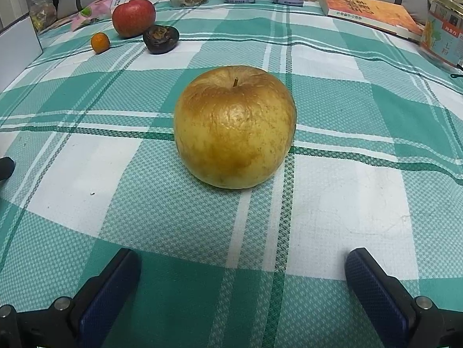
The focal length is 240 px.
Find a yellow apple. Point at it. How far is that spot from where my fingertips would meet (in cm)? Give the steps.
Where the fingertips would meet: at (243, 246), depth ≈ 12.9 cm
Yellow apple: at (237, 114), depth ≈ 10.0 cm
Forward = object depth - fingertip depth = 10.0 - 12.9 = -2.9 cm
Right of the fingertips ≈ -0.3 cm
Down from the fingertips ≈ -6.4 cm
Distance = √(forward² + right² + down²) = √((-2.9)² + (-0.3)² + (-6.4)²) = 7.0 cm
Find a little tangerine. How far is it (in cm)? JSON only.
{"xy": [100, 42], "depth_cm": 25.7}
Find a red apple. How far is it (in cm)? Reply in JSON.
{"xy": [134, 17], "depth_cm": 26.5}
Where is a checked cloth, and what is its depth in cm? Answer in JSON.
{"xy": [243, 323], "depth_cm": 9.2}
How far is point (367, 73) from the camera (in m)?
0.218
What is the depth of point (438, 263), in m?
0.101
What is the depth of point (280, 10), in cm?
35.8
